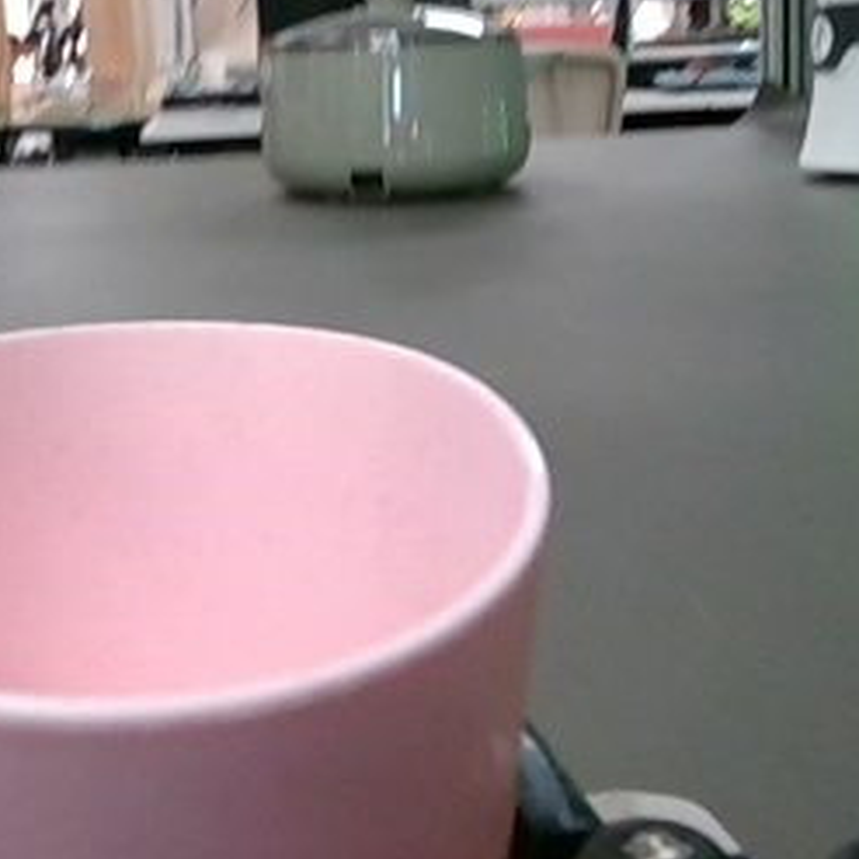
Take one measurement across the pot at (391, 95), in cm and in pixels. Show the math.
Real size ≈ 23.3 cm
Edges: (262, 85), (523, 85)
Apparent size = 523 - 262 = 261 px
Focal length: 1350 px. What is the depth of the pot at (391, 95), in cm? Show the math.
Distance from the camera = focal length * real size / apparent size = 1350 * 23.3 / 261 = 120.5 cm
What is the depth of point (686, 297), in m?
0.679
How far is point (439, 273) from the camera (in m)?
0.792
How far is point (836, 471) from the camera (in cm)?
40.5
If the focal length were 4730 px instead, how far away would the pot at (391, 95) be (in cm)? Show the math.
Distance from the camera = focal length * real size / apparent size = 4730 * 23.3 / 261 = 422.3 cm
